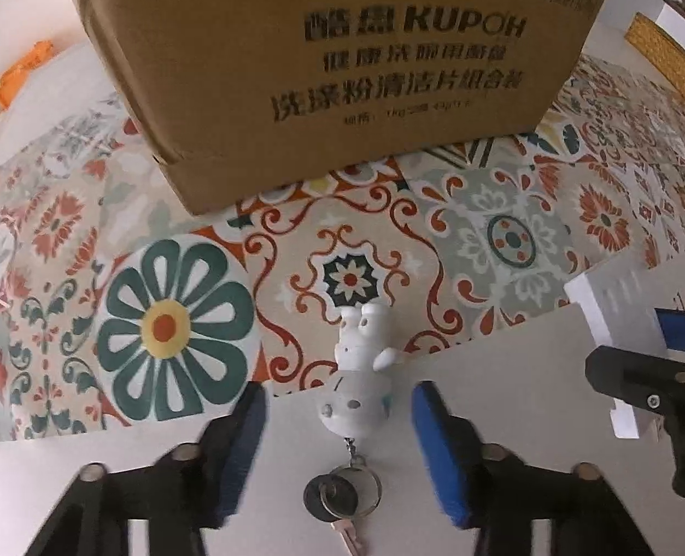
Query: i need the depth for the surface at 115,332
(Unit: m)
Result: around 0.143 m
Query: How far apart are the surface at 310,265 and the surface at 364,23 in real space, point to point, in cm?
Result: around 10.9 cm
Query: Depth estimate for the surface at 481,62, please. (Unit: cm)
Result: around 12.7 cm
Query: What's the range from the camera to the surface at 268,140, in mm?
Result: around 137 mm
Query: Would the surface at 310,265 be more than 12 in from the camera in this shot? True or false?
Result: false
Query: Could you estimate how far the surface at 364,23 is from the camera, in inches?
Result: around 3.8 in
